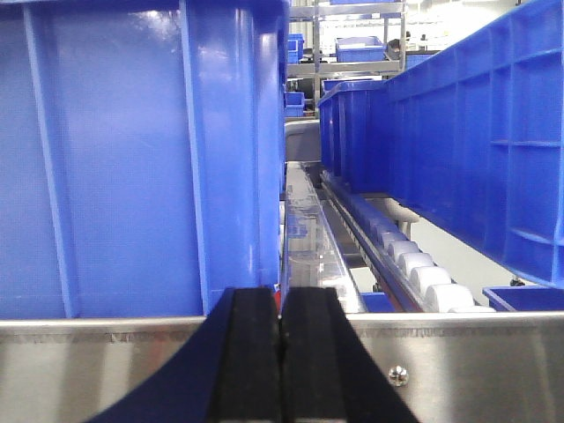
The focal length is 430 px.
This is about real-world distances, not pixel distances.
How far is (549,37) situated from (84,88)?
25.1 cm

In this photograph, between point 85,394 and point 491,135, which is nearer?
point 85,394

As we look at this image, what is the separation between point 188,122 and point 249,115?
29 millimetres

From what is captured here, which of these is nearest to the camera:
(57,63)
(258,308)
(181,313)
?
(258,308)

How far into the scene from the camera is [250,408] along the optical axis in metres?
0.069

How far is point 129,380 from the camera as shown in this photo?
8.60 inches

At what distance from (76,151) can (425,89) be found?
1.160ft

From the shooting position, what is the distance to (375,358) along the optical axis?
21.8 cm

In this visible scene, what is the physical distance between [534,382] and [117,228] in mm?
216

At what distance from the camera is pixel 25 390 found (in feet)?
0.731

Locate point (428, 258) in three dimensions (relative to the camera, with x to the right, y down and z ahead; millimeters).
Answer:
(131, 56, 364)

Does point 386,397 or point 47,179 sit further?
point 47,179

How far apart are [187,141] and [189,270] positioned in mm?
69

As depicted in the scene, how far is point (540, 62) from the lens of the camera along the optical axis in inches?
10.04

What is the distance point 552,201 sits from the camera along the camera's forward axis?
0.823ft

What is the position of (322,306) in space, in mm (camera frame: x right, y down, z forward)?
(11, 26, 99)

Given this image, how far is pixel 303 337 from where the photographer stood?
0.289 feet

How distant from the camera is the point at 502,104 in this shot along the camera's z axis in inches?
11.66

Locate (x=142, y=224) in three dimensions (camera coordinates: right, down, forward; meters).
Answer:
(-0.066, 0.017, 0.223)

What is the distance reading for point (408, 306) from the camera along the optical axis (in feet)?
1.075

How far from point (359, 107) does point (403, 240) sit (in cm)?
28.8

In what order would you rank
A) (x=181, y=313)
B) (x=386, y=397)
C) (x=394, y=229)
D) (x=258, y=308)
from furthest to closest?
(x=394, y=229) → (x=181, y=313) → (x=258, y=308) → (x=386, y=397)

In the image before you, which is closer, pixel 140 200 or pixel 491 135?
pixel 140 200
